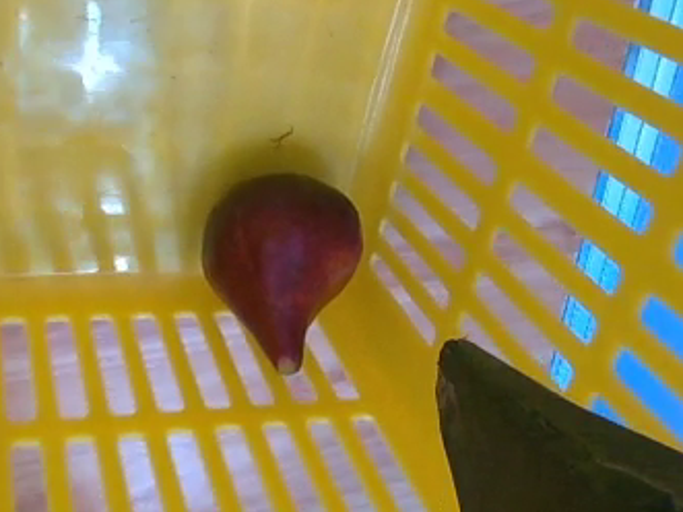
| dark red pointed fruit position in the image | (281, 257) |
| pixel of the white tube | Not in view. |
